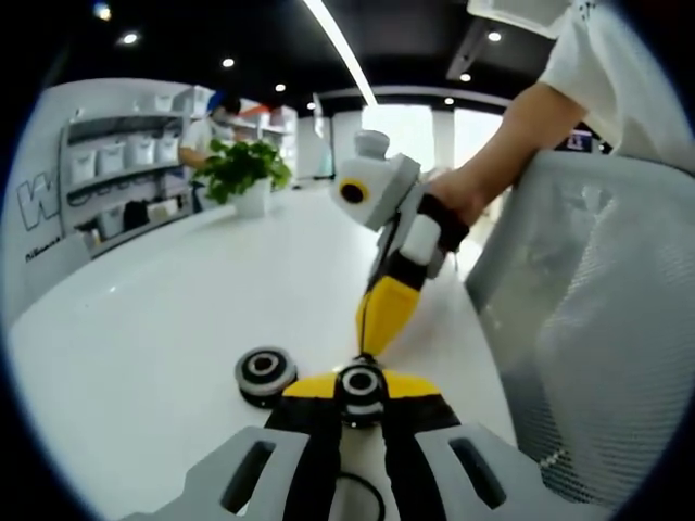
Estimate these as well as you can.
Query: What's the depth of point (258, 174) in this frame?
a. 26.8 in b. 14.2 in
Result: a. 26.8 in
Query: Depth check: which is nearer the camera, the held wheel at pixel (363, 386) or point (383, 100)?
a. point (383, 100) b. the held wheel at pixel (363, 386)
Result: b. the held wheel at pixel (363, 386)
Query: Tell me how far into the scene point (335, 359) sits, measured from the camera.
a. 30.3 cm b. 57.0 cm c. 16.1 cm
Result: c. 16.1 cm
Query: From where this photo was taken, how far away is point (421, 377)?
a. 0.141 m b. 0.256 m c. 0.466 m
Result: a. 0.141 m
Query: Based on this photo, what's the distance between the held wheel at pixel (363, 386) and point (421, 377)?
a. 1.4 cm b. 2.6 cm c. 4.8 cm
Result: c. 4.8 cm
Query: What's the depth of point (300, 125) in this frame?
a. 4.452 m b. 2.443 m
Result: a. 4.452 m
